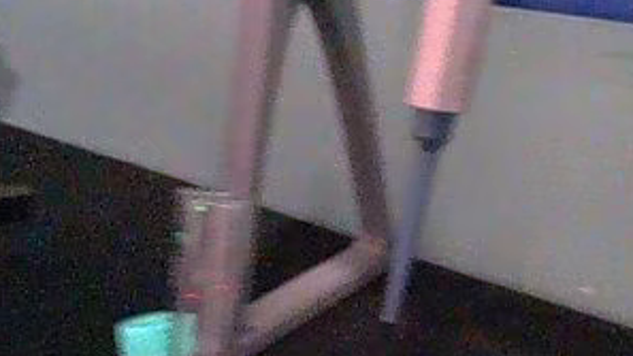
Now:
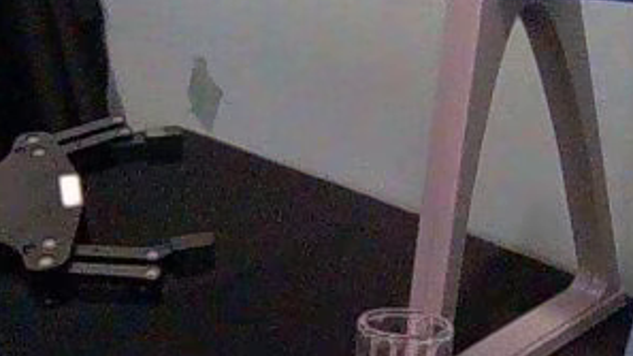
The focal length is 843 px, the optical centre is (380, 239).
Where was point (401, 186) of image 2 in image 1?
[199, 163]
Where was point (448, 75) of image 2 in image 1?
[244, 50]
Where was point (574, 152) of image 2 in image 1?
[353, 124]
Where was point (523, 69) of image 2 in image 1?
[308, 51]
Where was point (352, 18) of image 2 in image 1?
[153, 7]
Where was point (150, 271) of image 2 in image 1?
out of view
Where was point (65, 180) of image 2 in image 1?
out of view
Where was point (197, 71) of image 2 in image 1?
out of view
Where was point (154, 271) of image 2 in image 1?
out of view
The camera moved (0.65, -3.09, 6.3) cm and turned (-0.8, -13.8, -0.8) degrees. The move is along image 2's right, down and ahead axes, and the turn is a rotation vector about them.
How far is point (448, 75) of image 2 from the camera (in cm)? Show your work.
Same point in image 1: (244, 50)
Lens distortion: small
Without the rotation = (244, 50) rotated by (0.8, 13.8, 0.8) degrees = (451, 39)
Shift in y = 39 - 75 = -36 px
Pixels from centre = 39 - 239 = -200 px
Depth = (focal length * move down - pixels from centre * move ahead) / shift = (843 * (-3.09) - (-200) * 6.3) / (-36) = (-2604.87 - (-1260)) / (-36) = -1344.87 / (-36) = 37.4 cm
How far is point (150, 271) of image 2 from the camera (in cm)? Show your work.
Same point in image 1: out of view, so can't triangulate
Estimated depth: about 34.7 cm
